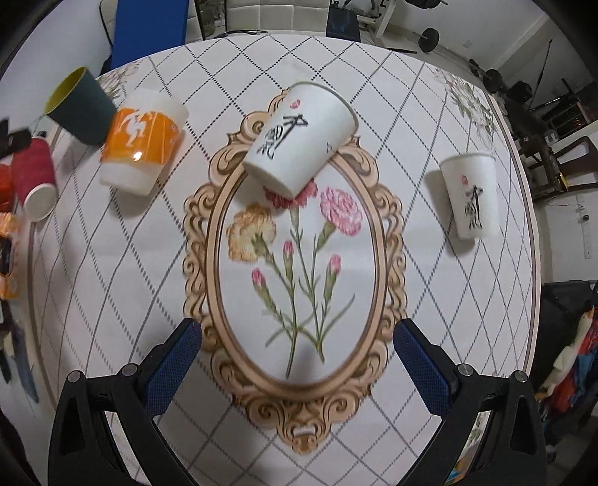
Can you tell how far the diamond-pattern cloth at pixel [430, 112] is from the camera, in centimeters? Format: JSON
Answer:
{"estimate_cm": 23}
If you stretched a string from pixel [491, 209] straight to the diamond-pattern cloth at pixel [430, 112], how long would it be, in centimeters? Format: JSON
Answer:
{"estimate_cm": 16}
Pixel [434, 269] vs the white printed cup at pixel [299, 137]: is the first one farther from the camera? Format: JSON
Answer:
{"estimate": true}
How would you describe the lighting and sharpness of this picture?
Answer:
Dim indoor light, slightly soft focus.
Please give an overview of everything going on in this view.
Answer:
An open black gripper with blue pads hangs over a table with a white diamond-patterned cover and a floral oval design in the middle. Several cups are spread over the far part of the table, with a few other items at the left edge. Chairs and what looks like gym weights can be seen in the room beyond.
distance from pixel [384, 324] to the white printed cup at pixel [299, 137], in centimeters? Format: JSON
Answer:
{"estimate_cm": 18}
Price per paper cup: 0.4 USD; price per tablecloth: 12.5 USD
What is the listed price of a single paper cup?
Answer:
A single paper cup is listed at 0.4 USD.
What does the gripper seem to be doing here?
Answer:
It seems to be getting ready to pick up or sort the cups on the table.
